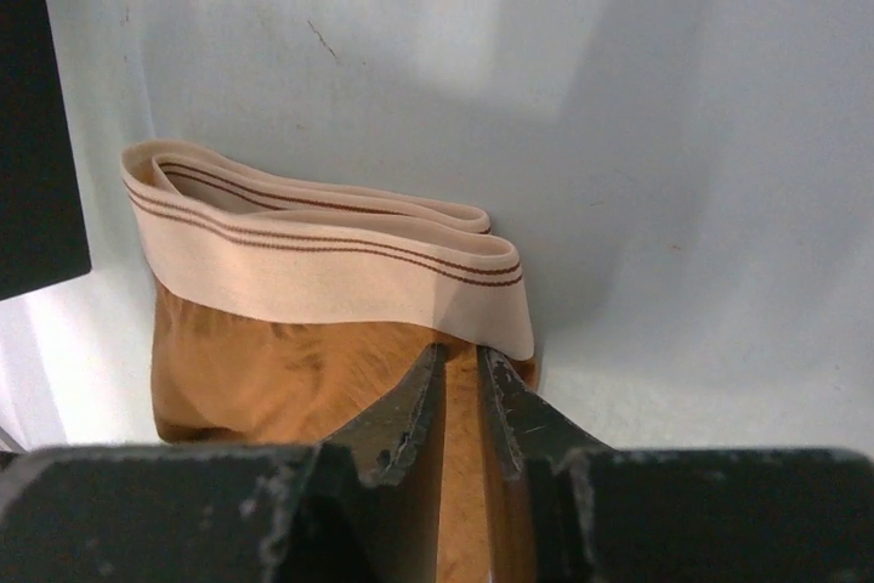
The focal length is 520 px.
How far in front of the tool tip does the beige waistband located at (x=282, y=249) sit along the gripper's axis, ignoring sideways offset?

1.0in

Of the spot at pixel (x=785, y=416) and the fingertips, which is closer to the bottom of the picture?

The spot at pixel (x=785, y=416)

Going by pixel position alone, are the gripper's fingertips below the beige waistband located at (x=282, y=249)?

Yes

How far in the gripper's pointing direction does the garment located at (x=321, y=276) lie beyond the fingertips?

0.8in

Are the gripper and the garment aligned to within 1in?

No

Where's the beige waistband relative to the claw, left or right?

Left

